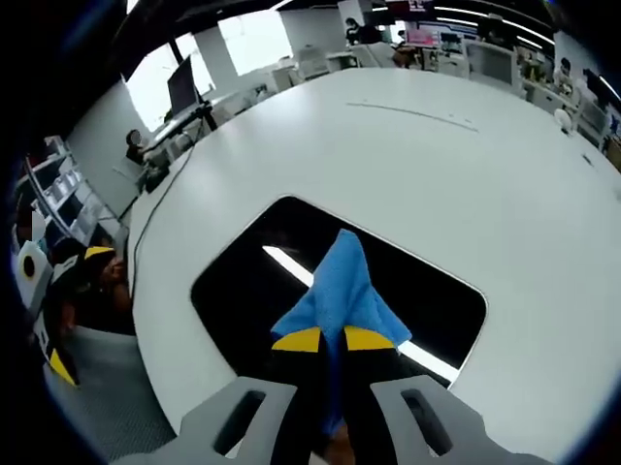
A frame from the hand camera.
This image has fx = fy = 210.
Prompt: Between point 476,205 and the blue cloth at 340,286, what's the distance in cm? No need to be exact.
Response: 16 centimetres

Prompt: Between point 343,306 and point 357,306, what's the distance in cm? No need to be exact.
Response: 1 centimetre

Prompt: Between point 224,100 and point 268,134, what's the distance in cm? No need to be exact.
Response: 182 centimetres

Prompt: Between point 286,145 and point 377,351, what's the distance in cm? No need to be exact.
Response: 33 centimetres

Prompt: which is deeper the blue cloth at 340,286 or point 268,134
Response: point 268,134

